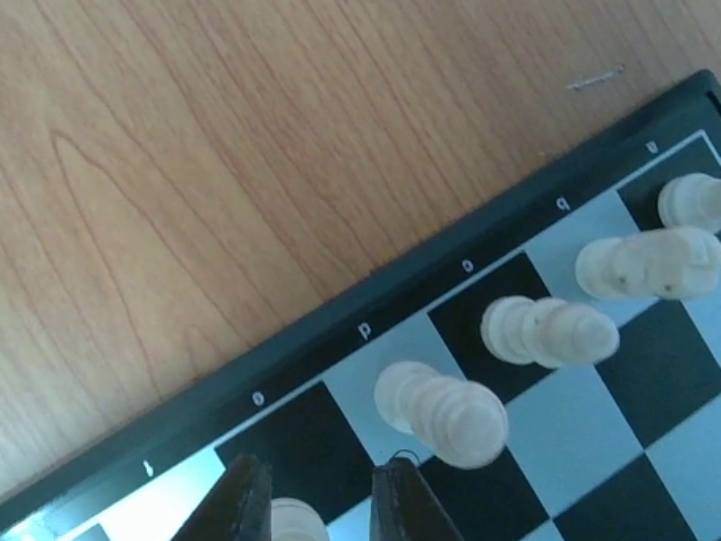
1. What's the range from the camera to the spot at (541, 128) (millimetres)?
The estimated depth of the spot at (541, 128) from the camera is 189 mm.
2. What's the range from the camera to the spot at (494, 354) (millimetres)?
The estimated depth of the spot at (494, 354) from the camera is 162 mm.
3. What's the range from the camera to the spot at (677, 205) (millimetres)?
The estimated depth of the spot at (677, 205) from the camera is 169 mm.
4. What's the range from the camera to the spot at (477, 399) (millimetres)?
The estimated depth of the spot at (477, 399) from the camera is 113 mm.
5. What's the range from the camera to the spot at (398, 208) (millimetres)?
The estimated depth of the spot at (398, 208) from the camera is 179 mm.
